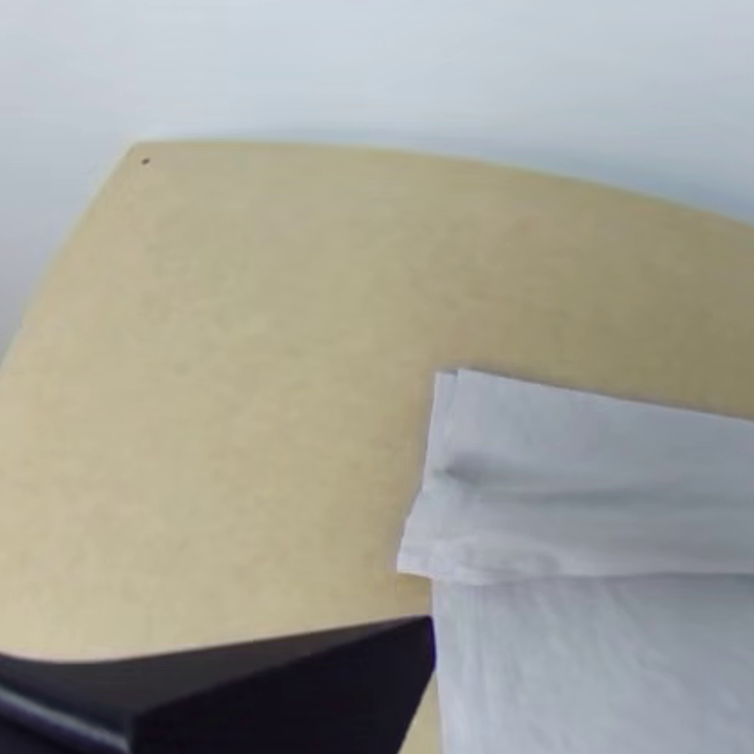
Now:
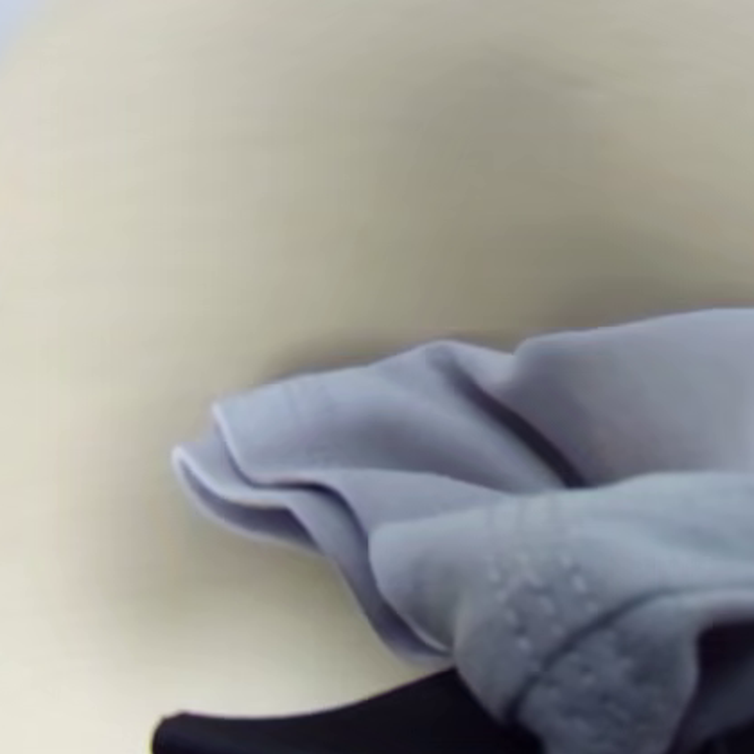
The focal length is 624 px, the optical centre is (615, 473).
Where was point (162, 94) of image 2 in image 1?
[109, 364]
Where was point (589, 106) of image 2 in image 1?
[306, 370]
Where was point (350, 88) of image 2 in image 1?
[191, 368]
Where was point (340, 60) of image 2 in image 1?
[188, 351]
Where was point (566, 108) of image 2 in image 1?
[292, 373]
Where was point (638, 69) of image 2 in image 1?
[343, 340]
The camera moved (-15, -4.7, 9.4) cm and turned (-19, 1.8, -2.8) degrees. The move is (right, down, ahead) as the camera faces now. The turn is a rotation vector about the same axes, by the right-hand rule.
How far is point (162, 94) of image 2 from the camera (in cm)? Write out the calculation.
In image 1: (109, 364)
Lens distortion: too large to triangulate
Estimated depth ≈ 10.2 cm
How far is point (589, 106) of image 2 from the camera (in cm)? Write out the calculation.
In image 1: (306, 370)
Lens distortion: too large to triangulate
Estimated depth ≈ 14.6 cm
